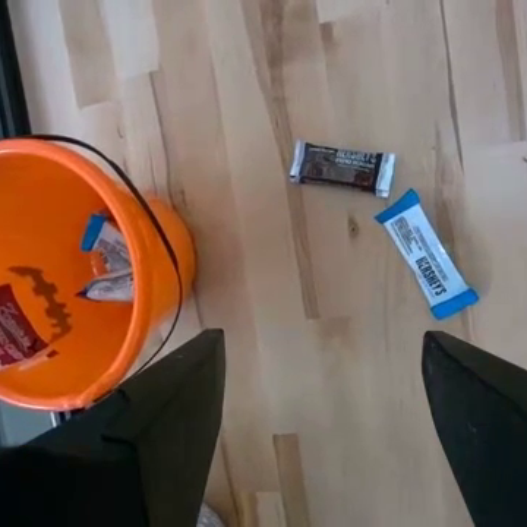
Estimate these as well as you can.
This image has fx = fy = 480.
fingertip advance needed to reach the orange plastic bucket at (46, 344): 215 mm.
L/R of the orange plastic bucket w.r.t. gripper: Left.
